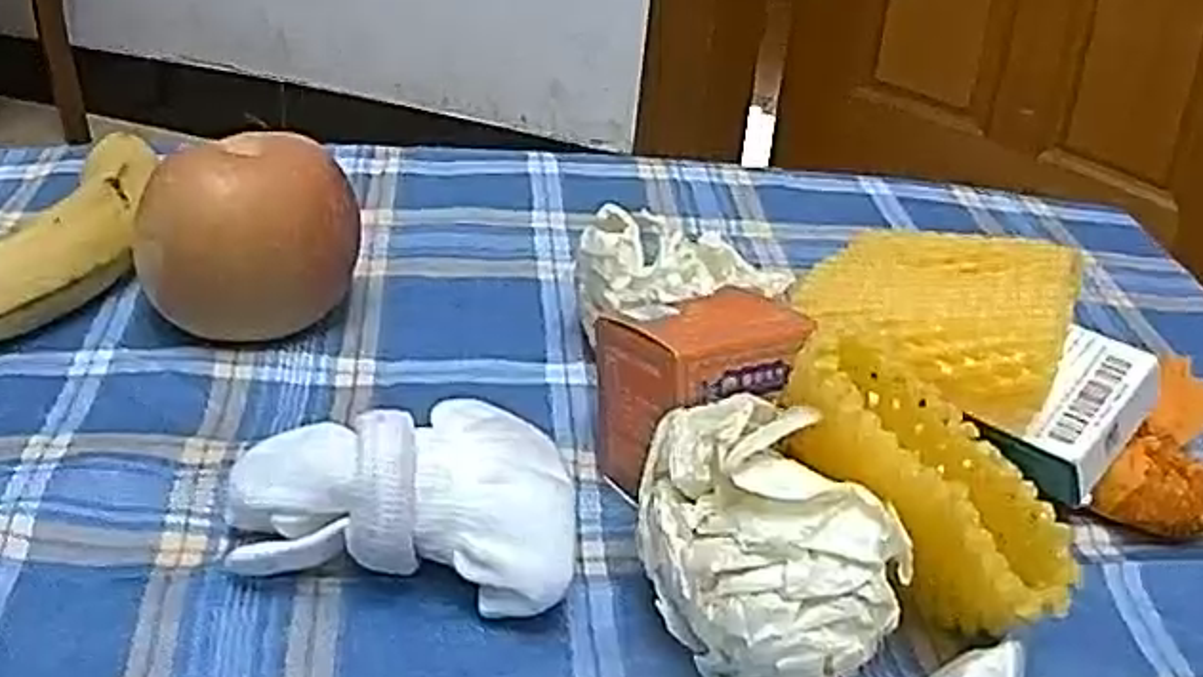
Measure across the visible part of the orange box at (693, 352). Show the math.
True span: about 5.7 cm
Edge pixels: (597, 425), (766, 298)
Span in the image = sqrt((766 - 597)^2 + (425 - 298)^2) = 211 px
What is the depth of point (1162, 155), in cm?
150.0
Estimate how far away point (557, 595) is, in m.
0.27
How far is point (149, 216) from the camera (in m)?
0.33
